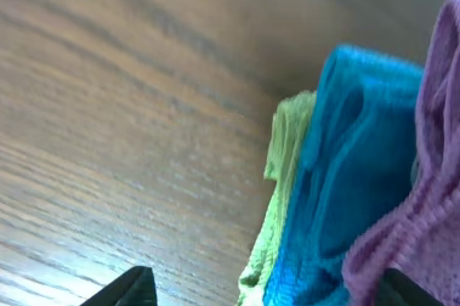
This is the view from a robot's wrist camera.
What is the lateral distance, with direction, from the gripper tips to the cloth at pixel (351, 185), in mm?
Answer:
right by 34 millimeters
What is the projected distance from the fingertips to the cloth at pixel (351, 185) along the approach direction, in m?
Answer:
0.054 meters
